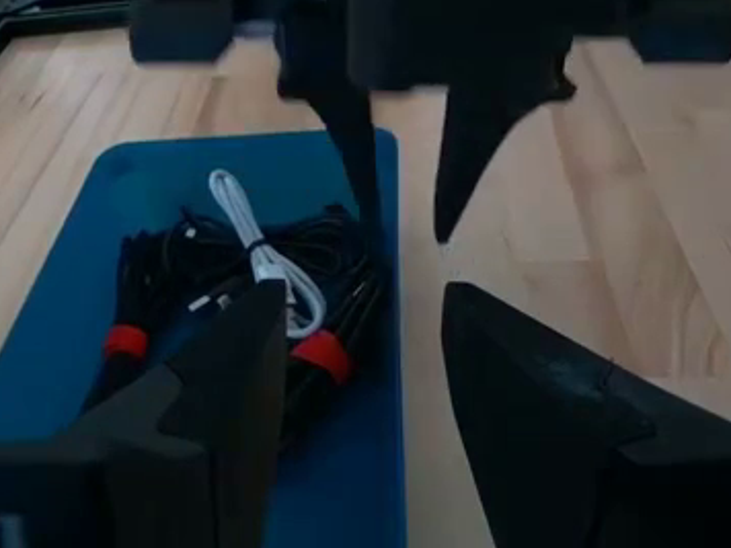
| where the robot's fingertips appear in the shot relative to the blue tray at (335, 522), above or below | above |
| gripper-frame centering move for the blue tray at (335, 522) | left 0.1 centimetres / down 18.1 centimetres |
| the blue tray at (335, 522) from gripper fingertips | 22.6 centimetres |
